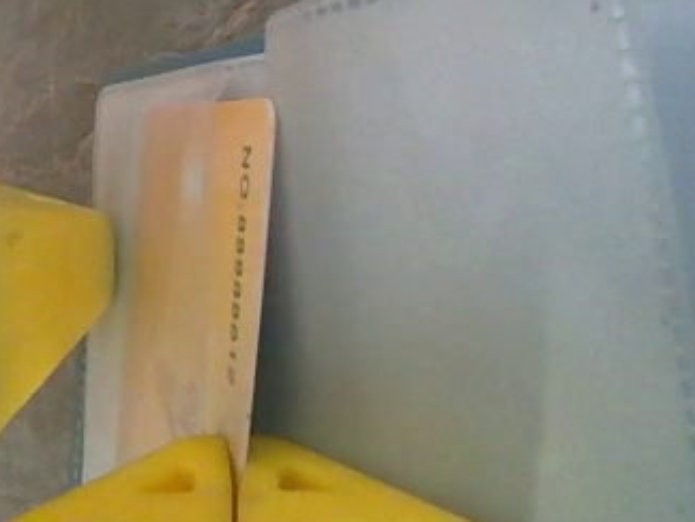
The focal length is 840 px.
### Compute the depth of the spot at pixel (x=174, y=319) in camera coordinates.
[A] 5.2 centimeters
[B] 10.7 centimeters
[B]

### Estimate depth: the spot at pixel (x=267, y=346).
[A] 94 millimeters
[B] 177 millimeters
[A]

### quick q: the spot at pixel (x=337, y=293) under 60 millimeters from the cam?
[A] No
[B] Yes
[A]

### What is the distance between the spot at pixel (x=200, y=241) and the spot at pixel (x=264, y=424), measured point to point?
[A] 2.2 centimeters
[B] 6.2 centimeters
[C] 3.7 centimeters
[A]

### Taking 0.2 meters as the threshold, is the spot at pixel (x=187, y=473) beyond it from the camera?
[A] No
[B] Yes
[A]

